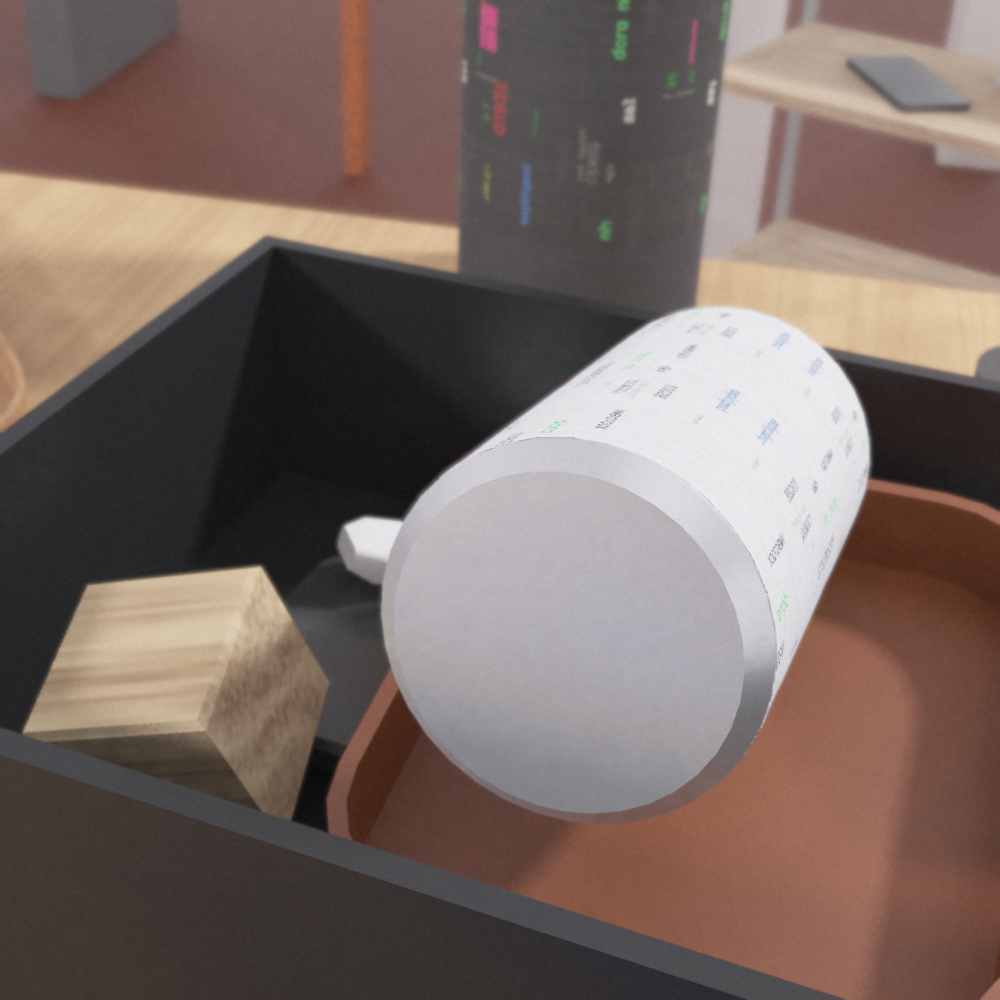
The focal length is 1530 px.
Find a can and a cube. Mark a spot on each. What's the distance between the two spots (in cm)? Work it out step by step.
Can: pixel (629, 568), depth: about 23.4 cm
Cube: pixel (188, 686), depth: about 28.8 cm
Difference across the image: about 8.2 cm
Depth difference = 28.8 - 23.4 = 5.4 cm
Distance = sqrt(difference across the image^2 + depth difference^2) = sqrt(8.2^2 + 5.4^2) = 9.8 cm
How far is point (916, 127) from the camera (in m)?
1.358
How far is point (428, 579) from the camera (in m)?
0.246
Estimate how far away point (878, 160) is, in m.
3.201
